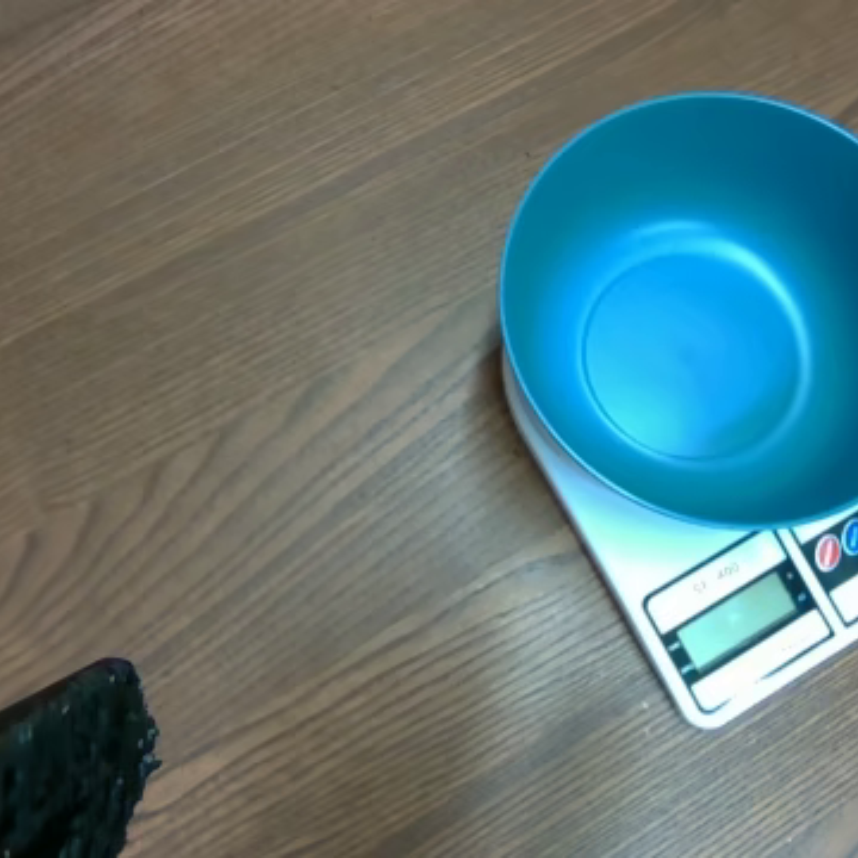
Is the gripper's horizontal pixel coordinate larger or smaller than the red button at [828, 549]'s, when x is measured from the right edge of the camera image?
Larger.
Would the red button at [828, 549] have to move leftward in the picture to reach its centre?
Yes.
